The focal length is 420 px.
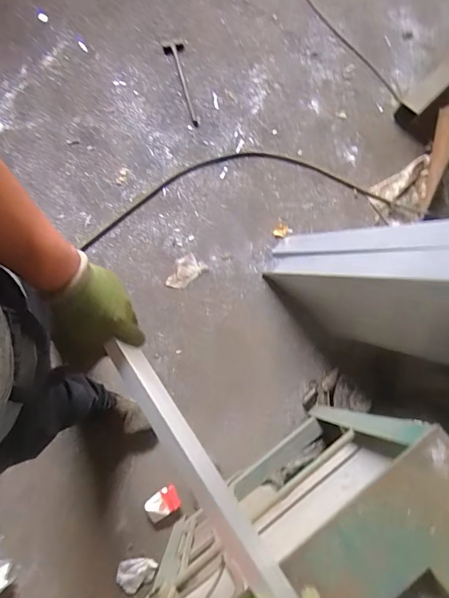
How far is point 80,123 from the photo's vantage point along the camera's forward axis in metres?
1.65

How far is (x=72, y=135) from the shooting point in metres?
1.65

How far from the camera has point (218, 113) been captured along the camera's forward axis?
1653 mm

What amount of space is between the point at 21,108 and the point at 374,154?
1.43 meters

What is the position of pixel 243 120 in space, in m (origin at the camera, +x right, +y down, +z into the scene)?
(0.074, -0.713, 1.661)

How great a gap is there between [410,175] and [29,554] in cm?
187.3

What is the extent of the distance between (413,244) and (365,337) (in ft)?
1.35

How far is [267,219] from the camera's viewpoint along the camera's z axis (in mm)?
1553

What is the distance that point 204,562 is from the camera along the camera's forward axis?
86.4cm

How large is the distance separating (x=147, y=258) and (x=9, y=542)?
102.9 centimetres

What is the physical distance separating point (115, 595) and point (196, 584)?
0.63 metres

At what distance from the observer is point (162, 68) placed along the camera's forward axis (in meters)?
1.72

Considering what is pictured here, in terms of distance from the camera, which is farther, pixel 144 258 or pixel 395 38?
pixel 395 38

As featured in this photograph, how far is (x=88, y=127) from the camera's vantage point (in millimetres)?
1650

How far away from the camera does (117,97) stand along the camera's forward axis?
1.68 m

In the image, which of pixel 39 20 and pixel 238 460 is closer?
pixel 238 460

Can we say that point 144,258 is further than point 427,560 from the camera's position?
Yes

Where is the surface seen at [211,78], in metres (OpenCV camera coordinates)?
(-0.053, -0.879, 1.662)

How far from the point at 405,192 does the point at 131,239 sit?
104.8cm

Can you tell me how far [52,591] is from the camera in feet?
4.21

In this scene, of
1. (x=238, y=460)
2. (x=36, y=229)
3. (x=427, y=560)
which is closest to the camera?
(x=36, y=229)

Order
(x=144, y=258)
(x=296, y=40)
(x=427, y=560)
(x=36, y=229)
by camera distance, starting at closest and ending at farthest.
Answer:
(x=36, y=229) < (x=427, y=560) < (x=144, y=258) < (x=296, y=40)

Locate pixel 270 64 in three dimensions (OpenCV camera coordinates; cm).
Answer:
(18.8, -95.9, 170.7)
